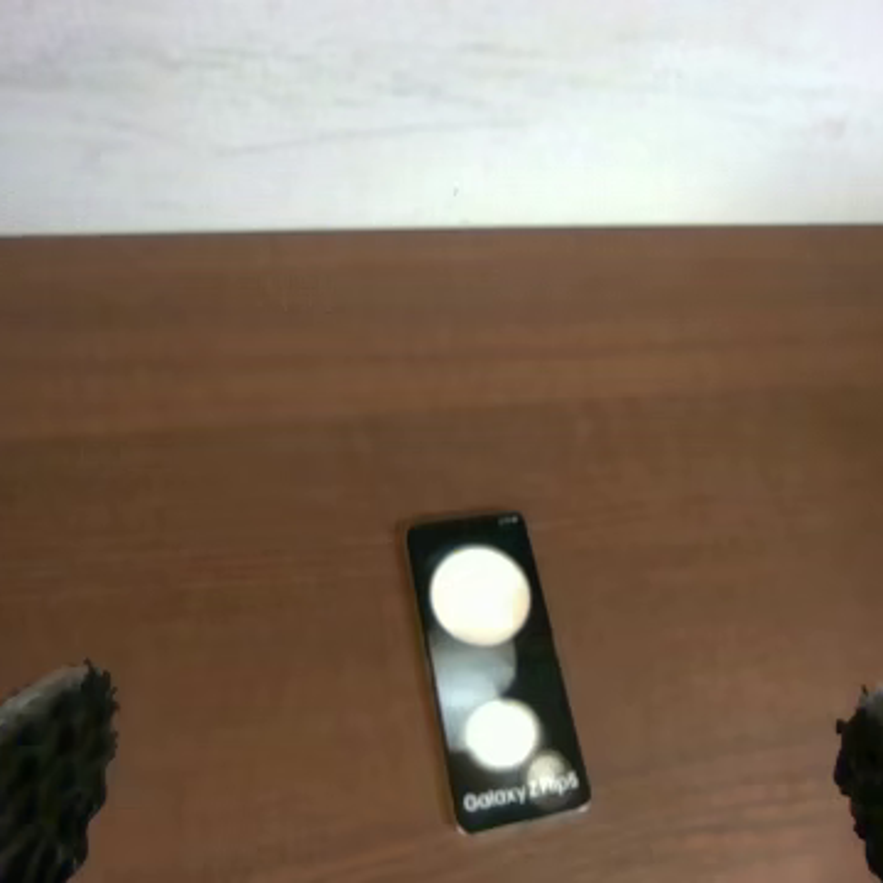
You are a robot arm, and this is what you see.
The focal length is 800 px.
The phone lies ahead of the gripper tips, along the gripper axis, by 24 centimetres.
